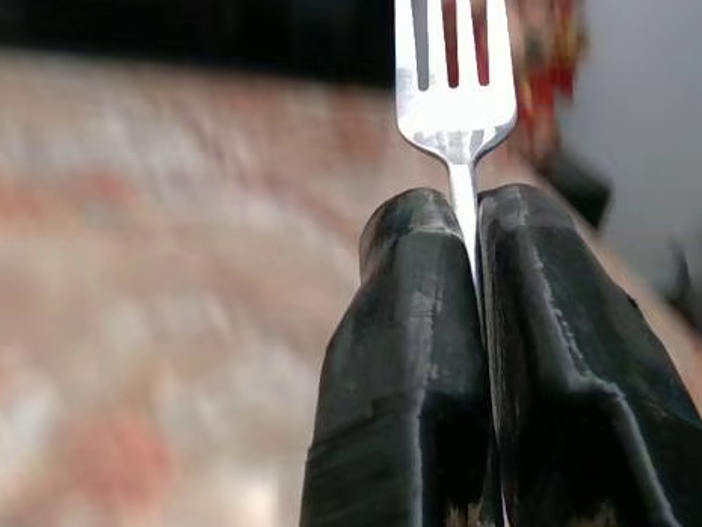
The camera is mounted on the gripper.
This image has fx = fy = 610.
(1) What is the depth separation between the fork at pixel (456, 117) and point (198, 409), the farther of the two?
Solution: approx. 183mm
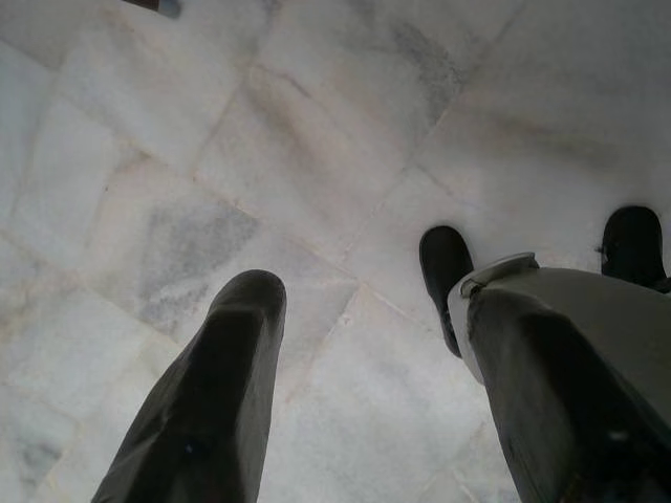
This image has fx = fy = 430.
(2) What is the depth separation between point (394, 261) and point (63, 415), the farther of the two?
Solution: approx. 119mm
